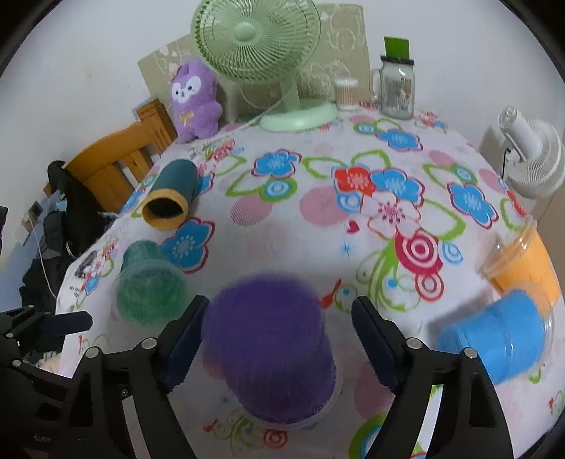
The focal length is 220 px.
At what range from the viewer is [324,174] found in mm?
277

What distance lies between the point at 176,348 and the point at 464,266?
0.236 meters

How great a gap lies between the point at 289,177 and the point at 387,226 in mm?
148

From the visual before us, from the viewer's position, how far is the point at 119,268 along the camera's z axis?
25.1 centimetres

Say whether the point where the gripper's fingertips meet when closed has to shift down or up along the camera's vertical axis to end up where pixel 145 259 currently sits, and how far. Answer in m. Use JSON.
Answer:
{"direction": "up", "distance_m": 0.021}

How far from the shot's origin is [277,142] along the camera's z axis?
36.4 cm

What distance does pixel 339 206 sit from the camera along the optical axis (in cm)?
23.4

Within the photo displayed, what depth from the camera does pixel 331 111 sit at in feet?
1.292

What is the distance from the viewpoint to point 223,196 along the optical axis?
0.291 m

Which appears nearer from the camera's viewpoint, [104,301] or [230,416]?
[230,416]

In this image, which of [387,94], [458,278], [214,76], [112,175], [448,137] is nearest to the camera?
[458,278]

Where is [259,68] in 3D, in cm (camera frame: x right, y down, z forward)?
(-3.5, -28.0, 26.8)

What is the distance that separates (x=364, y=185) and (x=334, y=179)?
0.130 feet

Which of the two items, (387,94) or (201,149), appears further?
(201,149)

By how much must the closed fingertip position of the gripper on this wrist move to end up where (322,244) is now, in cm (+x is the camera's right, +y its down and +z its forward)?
(4.0, -3.4, 7.8)

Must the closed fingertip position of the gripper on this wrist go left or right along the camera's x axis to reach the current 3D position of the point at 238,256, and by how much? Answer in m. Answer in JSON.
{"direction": "left", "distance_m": 0.044}

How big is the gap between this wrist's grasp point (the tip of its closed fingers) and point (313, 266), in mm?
73

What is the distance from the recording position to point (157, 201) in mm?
277

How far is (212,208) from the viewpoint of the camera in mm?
280

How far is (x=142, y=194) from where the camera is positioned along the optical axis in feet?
1.209

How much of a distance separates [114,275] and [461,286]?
16.39 inches

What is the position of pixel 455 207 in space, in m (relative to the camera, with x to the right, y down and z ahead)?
(0.211, -0.041, 0.198)

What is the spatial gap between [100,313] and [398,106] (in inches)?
24.77

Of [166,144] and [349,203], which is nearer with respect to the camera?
[349,203]

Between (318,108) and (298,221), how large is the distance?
0.316 meters

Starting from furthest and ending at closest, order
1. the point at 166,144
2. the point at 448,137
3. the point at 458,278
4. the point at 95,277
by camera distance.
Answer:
1. the point at 166,144
2. the point at 448,137
3. the point at 95,277
4. the point at 458,278

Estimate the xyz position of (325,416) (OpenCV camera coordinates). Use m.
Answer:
(0.031, 0.124, 0.115)
